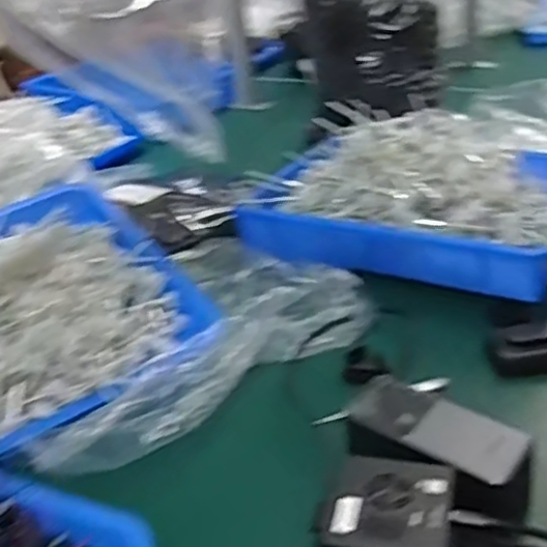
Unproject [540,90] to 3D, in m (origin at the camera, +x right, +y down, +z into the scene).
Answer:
(0.331, -0.227, 0.878)

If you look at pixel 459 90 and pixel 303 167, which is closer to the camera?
pixel 303 167

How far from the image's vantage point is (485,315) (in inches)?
27.13

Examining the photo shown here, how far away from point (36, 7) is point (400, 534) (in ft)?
1.242

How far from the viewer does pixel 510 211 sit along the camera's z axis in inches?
29.84

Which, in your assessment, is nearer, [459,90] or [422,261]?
[422,261]

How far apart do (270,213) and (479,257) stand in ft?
0.770

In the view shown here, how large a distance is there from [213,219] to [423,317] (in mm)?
275

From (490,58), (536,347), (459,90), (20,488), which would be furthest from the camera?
(490,58)

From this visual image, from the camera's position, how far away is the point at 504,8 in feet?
4.694

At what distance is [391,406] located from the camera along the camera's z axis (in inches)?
21.01

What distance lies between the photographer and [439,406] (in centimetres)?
52.8

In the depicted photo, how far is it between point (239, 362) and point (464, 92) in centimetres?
57.6

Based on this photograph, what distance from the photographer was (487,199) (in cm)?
73.5

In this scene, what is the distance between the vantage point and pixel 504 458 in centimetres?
48.7

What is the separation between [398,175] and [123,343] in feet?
1.048

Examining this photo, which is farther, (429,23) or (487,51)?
(487,51)

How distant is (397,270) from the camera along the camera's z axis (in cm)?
72.1

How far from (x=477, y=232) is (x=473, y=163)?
8.7 cm

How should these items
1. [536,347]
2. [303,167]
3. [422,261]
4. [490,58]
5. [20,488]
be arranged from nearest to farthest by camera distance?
1. [20,488]
2. [536,347]
3. [422,261]
4. [303,167]
5. [490,58]

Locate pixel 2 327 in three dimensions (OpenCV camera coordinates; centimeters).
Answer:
(-22.8, 4.5, 62.9)

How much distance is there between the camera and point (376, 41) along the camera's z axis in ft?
3.117

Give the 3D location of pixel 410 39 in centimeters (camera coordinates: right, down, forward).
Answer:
(18.4, -31.2, 94.7)
